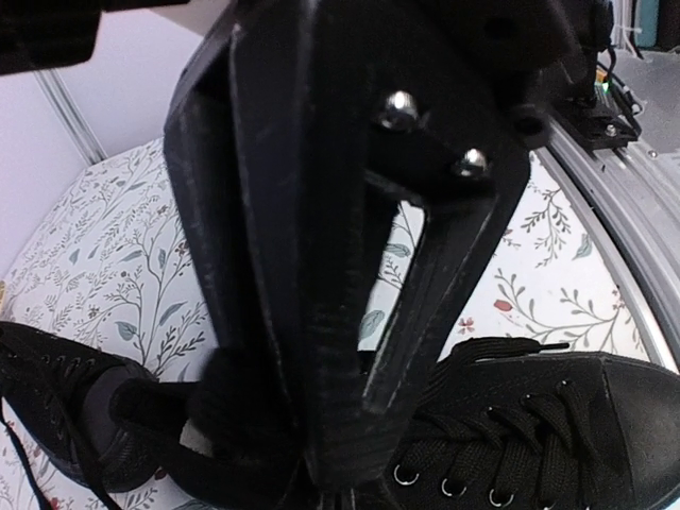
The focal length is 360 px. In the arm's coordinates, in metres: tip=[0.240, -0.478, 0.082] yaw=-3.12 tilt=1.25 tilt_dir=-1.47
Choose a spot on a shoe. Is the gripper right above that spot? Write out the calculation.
Shoe: pixel (60, 383)
Going straight down, the gripper lands at: (338, 433)
Gap right in the picture ≈ -0.182 m
Gap up in the picture ≈ 0.032 m
Picture right, in the arm's axes = (cos(yaw), sin(yaw)) = (cos(-3.12), sin(-3.12)) = (-1.000, -0.022)
Picture up, in the arm's axes = (-sin(yaw), cos(yaw)) = (0.022, -1.000)
Move = gap right * picture right + gap up * picture up = -0.182 * (-1.000, -0.022) + 0.032 * (0.022, -1.000) = (0.183, -0.028) m
Goal = tip + move = (0.240, -0.478) + (0.183, -0.028) = (0.423, -0.506) m
Distance to move = sqrt(0.183^2 + (-0.028)^2) = 0.185 m
Lined up (within 0.02 m)? 0.185 >= 0.02, so no
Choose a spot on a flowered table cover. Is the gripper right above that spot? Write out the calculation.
Flowered table cover: pixel (102, 278)
Going straight down, the gripper lands at: (338, 433)
Gap right in the picture ≈ -0.259 m
Gap up in the picture ≈ 0.170 m
Picture right, in the arm's axes = (cos(yaw), sin(yaw)) = (cos(-3.12), sin(-3.12)) = (-1.000, -0.022)
Picture up, in the arm's axes = (-sin(yaw), cos(yaw)) = (0.022, -1.000)
Move = gap right * picture right + gap up * picture up = -0.259 * (-1.000, -0.022) + 0.170 * (0.022, -1.000) = (0.263, -0.164) m
Goal = tip + move = (0.240, -0.478) + (0.263, -0.164) = (0.503, -0.642) m
Distance to move = sqrt(0.263^2 + (-0.164)^2) = 0.310 m
Lined up (within 0.02 m)? 0.310 >= 0.02, so no
